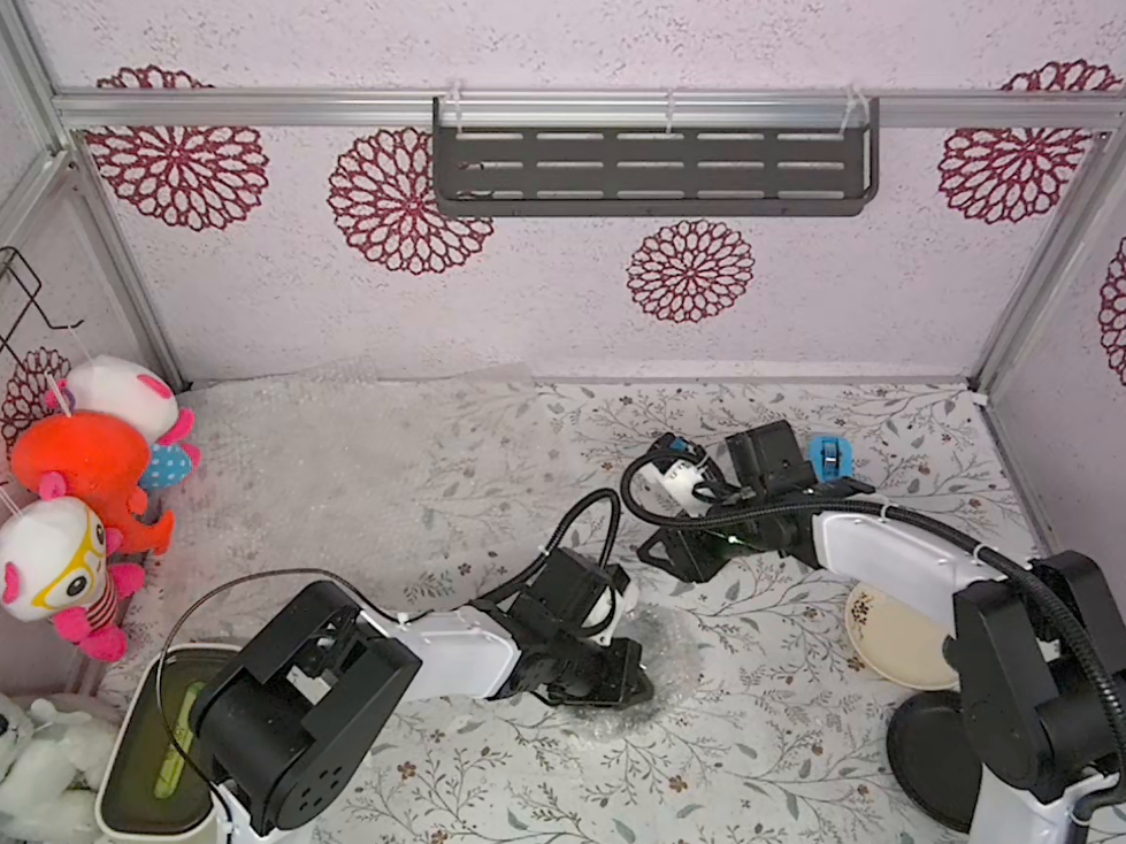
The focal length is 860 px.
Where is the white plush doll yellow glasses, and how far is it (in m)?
(48, 559), 0.814 m
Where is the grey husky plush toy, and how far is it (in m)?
(32, 770), 0.772 m
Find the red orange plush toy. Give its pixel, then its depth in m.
(91, 458), 0.898 m
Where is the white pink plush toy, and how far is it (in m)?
(128, 390), 0.961 m
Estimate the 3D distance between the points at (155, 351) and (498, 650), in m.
0.794
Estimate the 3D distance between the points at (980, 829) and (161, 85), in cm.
105.6
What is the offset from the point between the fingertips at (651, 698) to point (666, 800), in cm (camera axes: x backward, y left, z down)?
5.6, -0.8, 8.9
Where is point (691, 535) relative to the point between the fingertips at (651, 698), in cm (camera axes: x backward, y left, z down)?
6.1, -3.3, -18.1
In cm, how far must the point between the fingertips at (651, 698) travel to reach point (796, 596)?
23.0
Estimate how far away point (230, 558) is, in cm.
105.1
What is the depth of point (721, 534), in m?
0.848
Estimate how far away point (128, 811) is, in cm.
80.0
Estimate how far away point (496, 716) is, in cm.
92.7
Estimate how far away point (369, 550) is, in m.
1.051
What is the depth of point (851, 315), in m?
1.204
